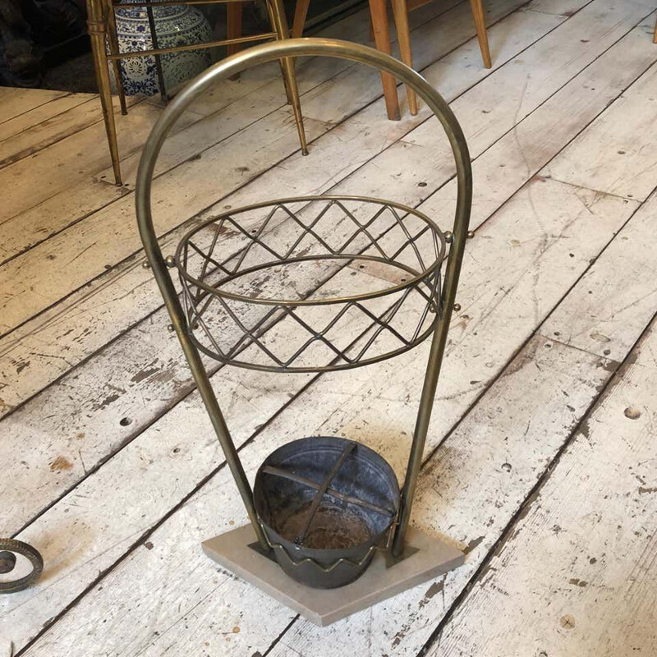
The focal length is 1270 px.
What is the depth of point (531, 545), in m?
1.591
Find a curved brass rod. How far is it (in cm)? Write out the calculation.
Position in the image: (452, 264)
Edges: (287, 43), (394, 552)
Apparent size = √((394 - 287)² + (552 - 43)²) = 520 px
Real size ≈ 51.4 cm
Depth = focal length · real size / apparent size = 1270 · 51.4 / 520 = 125.5 cm
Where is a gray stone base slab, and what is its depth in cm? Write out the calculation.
Position in the image: (343, 596)
Edges: (203, 549), (457, 567)
Apparent size = √((457 - 203)² + (567 - 549)²) = 255 px
Real size ≈ 30.7 cm
Depth = focal length · real size / apparent size = 1270 · 30.7 / 255 = 152.9 cm
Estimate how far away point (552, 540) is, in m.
1.597
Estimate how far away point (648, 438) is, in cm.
174.5
